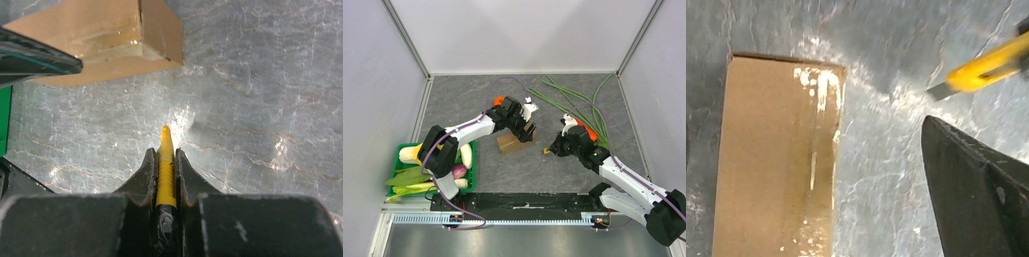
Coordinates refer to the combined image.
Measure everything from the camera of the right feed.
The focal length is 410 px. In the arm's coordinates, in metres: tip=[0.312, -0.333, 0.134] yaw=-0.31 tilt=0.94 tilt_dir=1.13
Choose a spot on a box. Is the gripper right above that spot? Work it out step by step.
Box: at (772, 191)
Going straight down, the gripper lands at: (795, 127)
Offset right in the image: about -0.010 m
Offset up in the image: about -0.026 m
Image right, in the arm's axes = (cos(yaw), sin(yaw)) = (cos(-0.31), sin(-0.31)) = (0.952, -0.305)
Image up, in the arm's axes = (-sin(yaw), cos(yaw)) = (0.305, 0.952)
Move = offset right * image right + offset up * image up = -0.010 * (0.952, -0.305) + (-0.026) * (0.305, 0.952) = (-0.017, -0.022) m
Target = tip + move = (0.312, -0.333) + (-0.017, -0.022) = (0.295, -0.355) m
Length of the move = sqrt((-0.017)^2 + (-0.022)^2) = 0.028 m
Lined up (within 0.02 m)? 0.028 >= 0.02, so no
